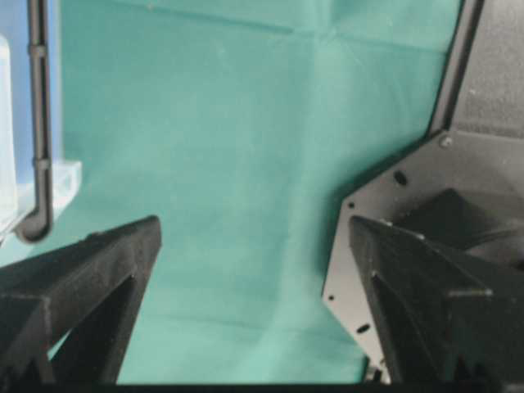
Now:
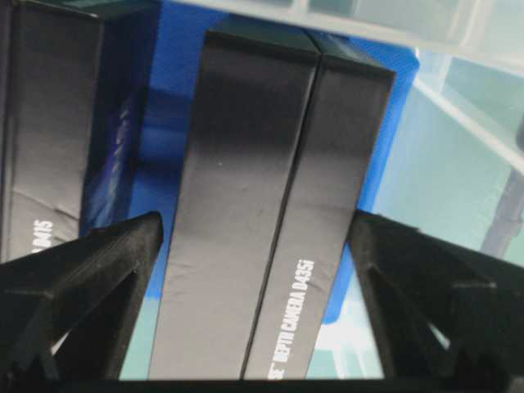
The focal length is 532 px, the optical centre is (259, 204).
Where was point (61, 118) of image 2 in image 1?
out of view
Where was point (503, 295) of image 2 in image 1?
on the gripper
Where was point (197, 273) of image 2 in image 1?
out of view
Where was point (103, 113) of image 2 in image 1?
out of view
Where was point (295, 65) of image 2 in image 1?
out of view
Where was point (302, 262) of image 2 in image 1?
out of view
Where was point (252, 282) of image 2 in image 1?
out of view
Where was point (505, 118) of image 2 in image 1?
out of view
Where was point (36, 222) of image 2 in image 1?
out of view
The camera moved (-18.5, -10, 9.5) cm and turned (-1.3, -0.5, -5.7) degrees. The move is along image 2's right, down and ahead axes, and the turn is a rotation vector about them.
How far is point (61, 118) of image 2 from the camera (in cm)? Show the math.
In image 1: out of view, so can't triangulate
Depth ~ 14.6 cm
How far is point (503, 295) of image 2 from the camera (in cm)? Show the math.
In image 1: it moves with the camera, so can't triangulate
Depth ~ 9.2 cm
